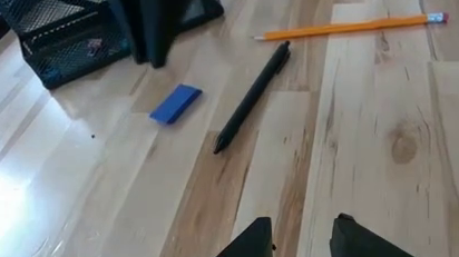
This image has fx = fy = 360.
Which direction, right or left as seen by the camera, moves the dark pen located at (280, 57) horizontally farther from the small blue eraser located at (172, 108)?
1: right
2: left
1
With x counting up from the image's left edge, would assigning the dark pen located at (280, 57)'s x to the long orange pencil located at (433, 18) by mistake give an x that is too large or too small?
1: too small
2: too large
1
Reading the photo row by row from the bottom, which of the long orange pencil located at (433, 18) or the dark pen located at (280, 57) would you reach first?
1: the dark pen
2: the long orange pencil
1
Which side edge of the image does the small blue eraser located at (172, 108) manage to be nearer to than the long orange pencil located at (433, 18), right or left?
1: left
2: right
1
